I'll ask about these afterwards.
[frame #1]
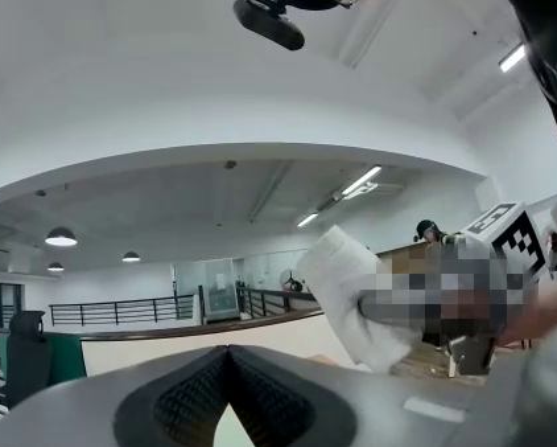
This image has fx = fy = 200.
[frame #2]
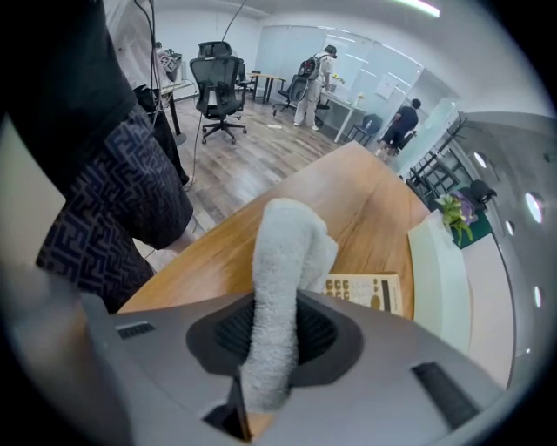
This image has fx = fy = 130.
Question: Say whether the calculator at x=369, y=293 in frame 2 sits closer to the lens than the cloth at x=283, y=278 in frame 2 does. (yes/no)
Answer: No

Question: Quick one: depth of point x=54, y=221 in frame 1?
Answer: About 3.24 meters.

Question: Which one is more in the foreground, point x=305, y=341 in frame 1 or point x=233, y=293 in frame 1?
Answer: Looks like point x=305, y=341 in frame 1.

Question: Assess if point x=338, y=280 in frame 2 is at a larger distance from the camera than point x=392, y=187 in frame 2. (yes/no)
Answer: No

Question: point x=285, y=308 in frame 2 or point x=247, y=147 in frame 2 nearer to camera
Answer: Point x=285, y=308 in frame 2 is closest.

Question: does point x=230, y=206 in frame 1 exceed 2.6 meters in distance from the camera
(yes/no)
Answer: Yes

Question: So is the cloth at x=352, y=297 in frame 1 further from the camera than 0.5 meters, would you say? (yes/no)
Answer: No

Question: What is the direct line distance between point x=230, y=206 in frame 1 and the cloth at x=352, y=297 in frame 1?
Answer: It's about 5.65 meters.

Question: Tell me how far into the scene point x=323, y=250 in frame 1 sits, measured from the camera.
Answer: 0.27 meters from the camera.

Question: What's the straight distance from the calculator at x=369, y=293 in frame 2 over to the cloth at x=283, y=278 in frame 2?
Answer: The distance is about 0.14 meters.

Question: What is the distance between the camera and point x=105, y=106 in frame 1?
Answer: It's roughly 1.08 meters from the lens.

